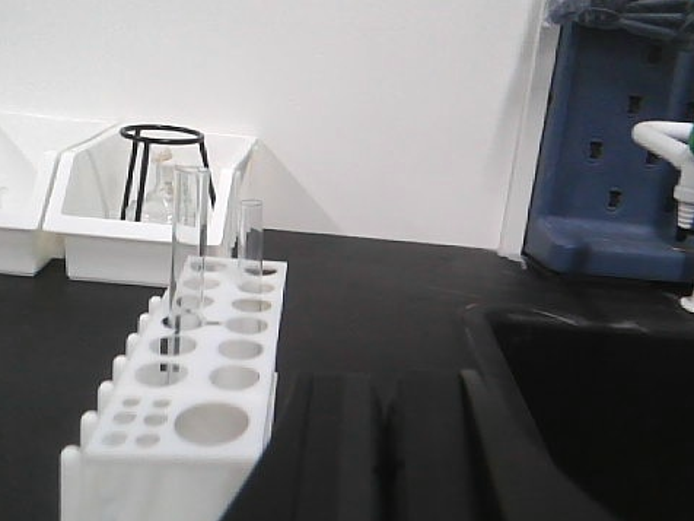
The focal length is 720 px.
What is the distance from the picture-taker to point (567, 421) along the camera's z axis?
0.733 meters

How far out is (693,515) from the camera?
0.769 meters

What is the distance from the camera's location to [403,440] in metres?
0.097

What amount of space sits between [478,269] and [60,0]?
0.554 meters

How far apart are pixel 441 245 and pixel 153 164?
36.2 cm

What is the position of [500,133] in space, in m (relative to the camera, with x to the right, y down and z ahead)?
(0.186, -0.153, 0.861)

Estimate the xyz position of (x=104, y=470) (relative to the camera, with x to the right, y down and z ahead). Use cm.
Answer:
(-9.7, 8.4, 30.1)

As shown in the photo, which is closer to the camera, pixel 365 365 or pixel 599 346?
pixel 365 365

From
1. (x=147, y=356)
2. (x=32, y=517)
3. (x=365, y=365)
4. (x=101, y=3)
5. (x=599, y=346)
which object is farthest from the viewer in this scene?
(x=101, y=3)

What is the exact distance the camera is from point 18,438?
454 millimetres

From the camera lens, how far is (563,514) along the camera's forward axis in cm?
7.7

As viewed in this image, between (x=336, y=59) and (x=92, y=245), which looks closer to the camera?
(x=92, y=245)

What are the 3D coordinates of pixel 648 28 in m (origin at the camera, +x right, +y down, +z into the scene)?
(0.314, -0.242, 0.737)

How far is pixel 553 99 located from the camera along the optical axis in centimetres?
82.7

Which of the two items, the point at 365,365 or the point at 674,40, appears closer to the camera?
the point at 365,365

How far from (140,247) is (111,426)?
0.381 metres

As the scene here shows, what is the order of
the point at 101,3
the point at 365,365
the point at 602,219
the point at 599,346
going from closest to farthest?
the point at 365,365, the point at 599,346, the point at 101,3, the point at 602,219

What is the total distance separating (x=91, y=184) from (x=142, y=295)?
14.4 centimetres

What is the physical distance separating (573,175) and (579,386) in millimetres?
261

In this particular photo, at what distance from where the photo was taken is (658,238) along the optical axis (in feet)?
2.757

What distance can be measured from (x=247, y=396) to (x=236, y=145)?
0.556m

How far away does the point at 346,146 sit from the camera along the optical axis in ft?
2.842

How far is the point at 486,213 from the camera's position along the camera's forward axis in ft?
2.933
